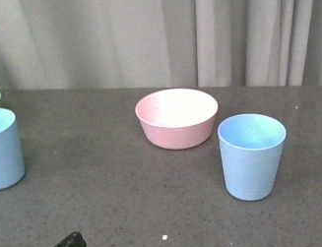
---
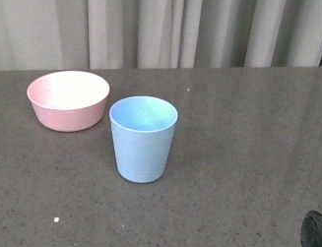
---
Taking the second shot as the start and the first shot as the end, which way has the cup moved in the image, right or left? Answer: right
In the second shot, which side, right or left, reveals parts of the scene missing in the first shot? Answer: right
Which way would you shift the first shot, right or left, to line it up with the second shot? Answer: left
